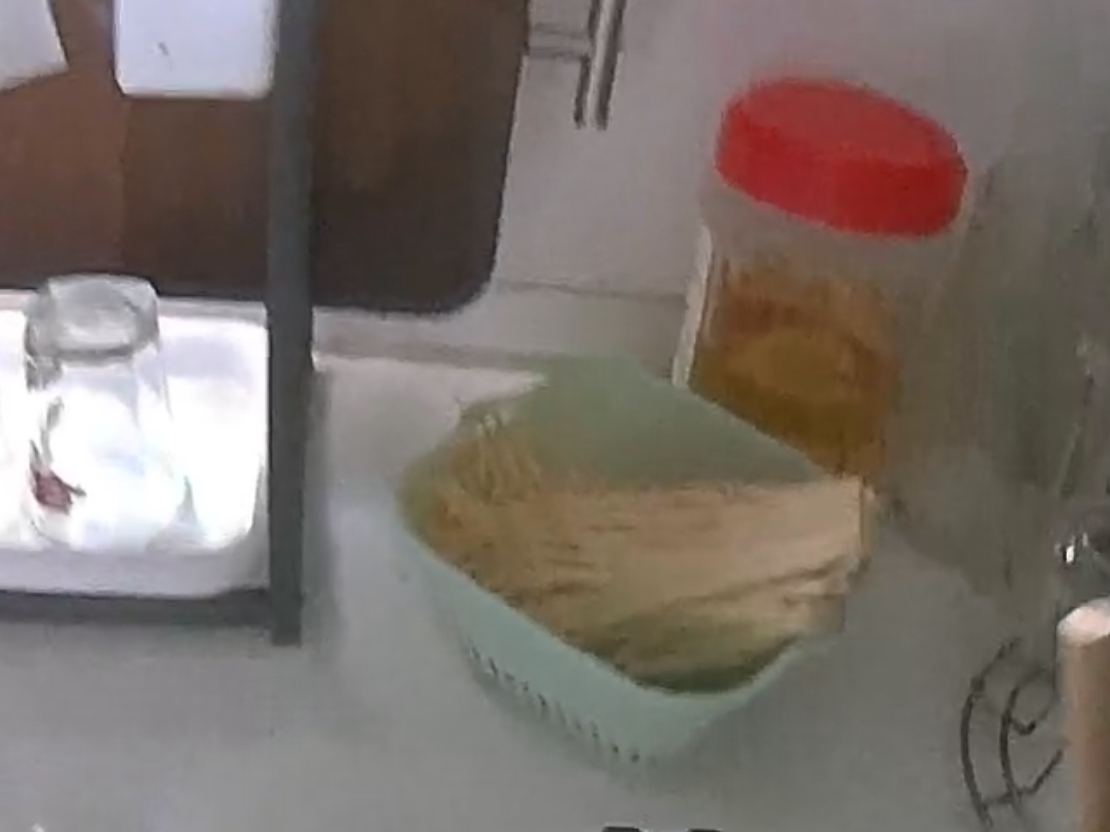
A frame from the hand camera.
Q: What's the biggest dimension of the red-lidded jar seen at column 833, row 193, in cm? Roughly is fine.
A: 14 cm
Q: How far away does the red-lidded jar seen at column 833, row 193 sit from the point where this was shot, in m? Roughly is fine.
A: 0.44 m
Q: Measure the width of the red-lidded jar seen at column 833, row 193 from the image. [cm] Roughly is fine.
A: 9 cm
